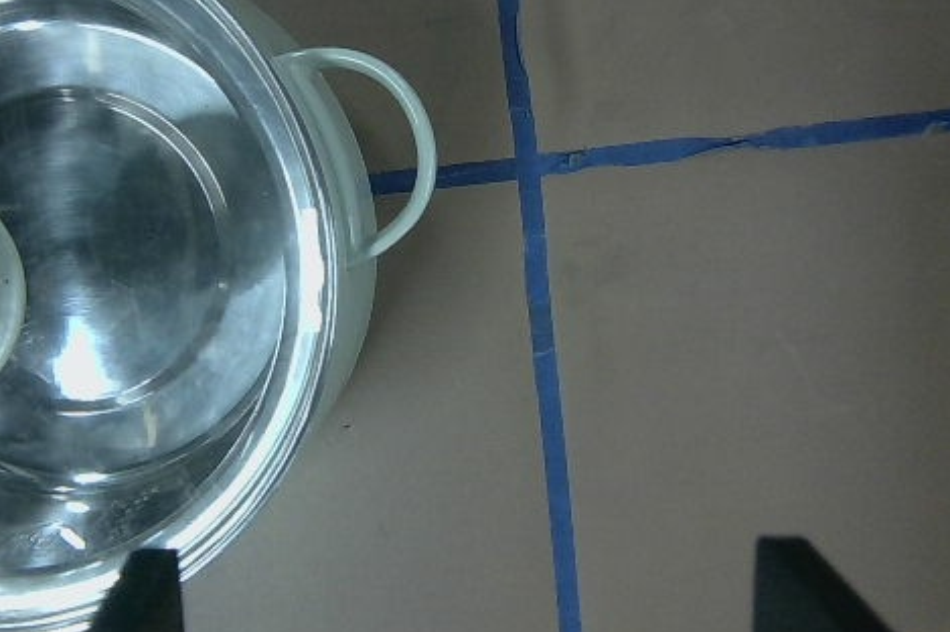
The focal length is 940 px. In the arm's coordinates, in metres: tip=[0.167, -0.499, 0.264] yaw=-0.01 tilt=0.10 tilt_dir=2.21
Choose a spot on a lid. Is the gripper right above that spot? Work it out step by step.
Lid: pixel (124, 262)
Going straight down, the gripper lands at: (456, 343)
Offset right in the image: about -0.137 m
Offset up in the image: about 0.042 m
Image right, in the arm's axes = (cos(yaw), sin(yaw)) = (cos(-0.01), sin(-0.01)) = (1.000, -0.010)
Image up, in the arm's axes = (-sin(yaw), cos(yaw)) = (0.010, 1.000)
Move = offset right * image right + offset up * image up = -0.137 * (1.000, -0.010) + 0.042 * (0.010, 1.000) = (-0.137, 0.043) m
Target = tip + move = (0.167, -0.499) + (-0.137, 0.043) = (0.030, -0.456) m
Length of the move = sqrt((-0.137)^2 + 0.043^2) = 0.144 m
Lined up (within 0.02 m)? 0.144 >= 0.02, so no
